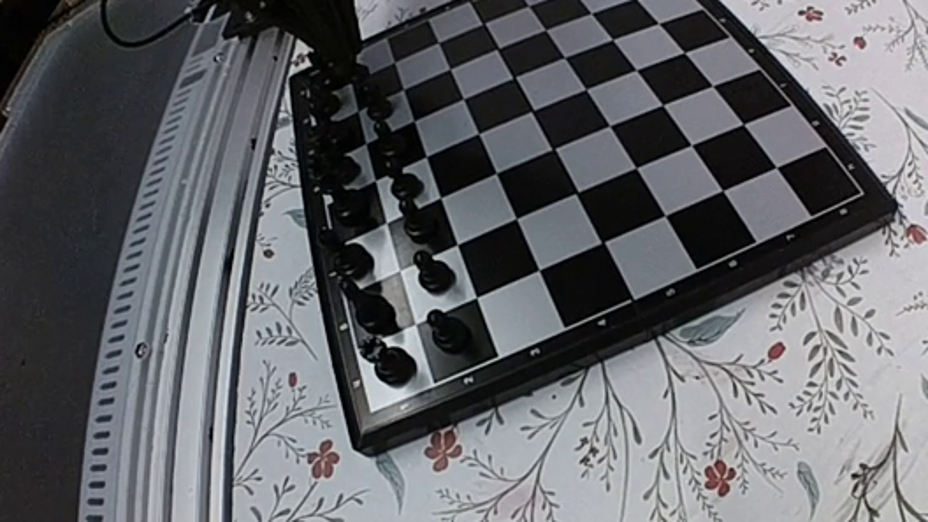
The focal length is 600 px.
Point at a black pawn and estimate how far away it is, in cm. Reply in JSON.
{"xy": [435, 275], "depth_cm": 27.8}
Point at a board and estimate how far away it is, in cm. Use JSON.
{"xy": [623, 164], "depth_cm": 29.3}
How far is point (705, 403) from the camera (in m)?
0.249
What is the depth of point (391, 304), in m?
0.283
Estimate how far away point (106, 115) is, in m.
0.472
